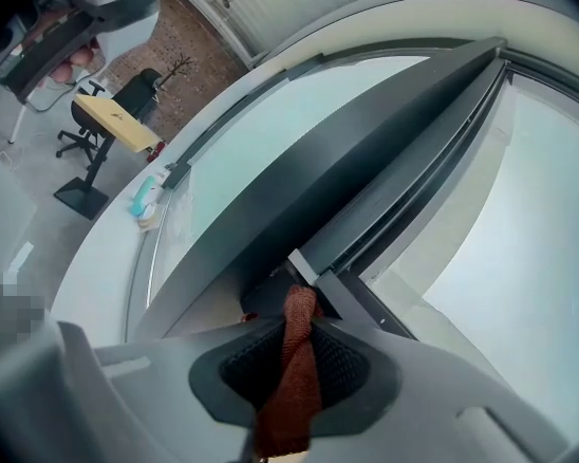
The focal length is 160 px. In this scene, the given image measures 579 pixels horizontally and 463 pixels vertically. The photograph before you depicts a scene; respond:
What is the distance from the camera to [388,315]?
9.1 centimetres

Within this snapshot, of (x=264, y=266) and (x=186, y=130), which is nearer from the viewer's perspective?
(x=264, y=266)

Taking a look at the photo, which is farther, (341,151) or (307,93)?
(307,93)

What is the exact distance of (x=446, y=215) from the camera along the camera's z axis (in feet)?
0.468

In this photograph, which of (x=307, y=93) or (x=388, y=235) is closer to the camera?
(x=388, y=235)

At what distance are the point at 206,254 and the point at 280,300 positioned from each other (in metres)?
0.084

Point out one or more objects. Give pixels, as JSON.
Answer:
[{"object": "cloth", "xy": [296, 382]}]

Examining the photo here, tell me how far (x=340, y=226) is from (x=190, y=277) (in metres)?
0.150

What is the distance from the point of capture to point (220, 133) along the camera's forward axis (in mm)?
1358

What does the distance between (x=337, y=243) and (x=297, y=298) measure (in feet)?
0.160

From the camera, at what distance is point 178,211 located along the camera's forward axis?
96.2cm

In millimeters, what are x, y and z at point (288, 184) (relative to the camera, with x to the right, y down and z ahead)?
(-1, -38, 128)

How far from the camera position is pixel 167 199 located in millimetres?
1230

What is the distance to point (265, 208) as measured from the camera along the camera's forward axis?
128 millimetres

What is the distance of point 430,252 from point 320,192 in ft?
0.466

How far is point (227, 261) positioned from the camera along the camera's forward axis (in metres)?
0.122

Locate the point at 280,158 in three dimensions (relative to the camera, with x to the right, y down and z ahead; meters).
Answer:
(-0.010, -0.077, 0.161)

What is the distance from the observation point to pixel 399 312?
129 millimetres
